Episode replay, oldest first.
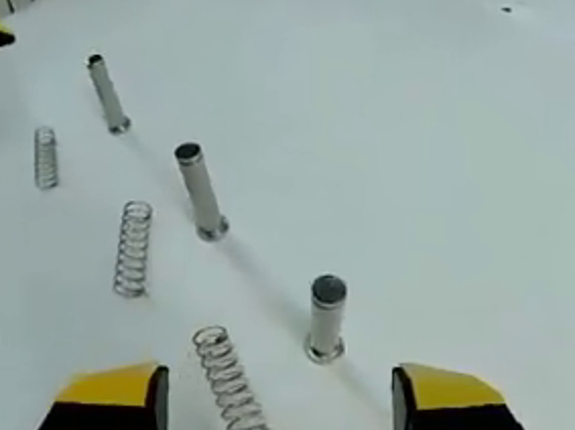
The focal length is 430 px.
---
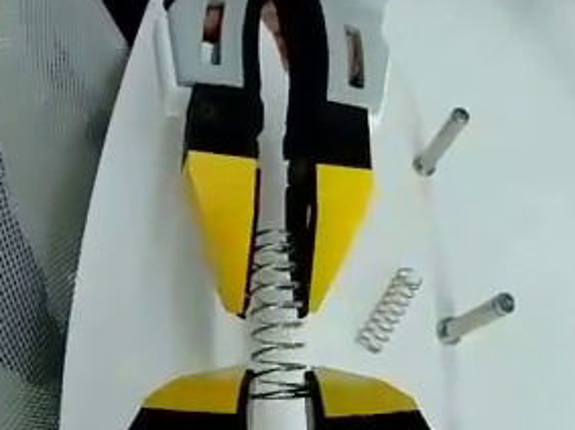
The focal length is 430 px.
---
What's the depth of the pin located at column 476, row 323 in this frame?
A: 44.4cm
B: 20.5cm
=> B: 20.5cm
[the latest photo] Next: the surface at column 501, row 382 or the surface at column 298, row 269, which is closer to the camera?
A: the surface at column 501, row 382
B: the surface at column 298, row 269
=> B: the surface at column 298, row 269
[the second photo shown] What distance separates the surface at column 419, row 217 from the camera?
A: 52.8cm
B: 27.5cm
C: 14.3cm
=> B: 27.5cm
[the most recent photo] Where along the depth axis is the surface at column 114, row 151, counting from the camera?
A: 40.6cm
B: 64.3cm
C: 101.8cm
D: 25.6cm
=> D: 25.6cm
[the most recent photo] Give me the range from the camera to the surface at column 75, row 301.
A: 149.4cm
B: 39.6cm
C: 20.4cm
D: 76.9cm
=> C: 20.4cm
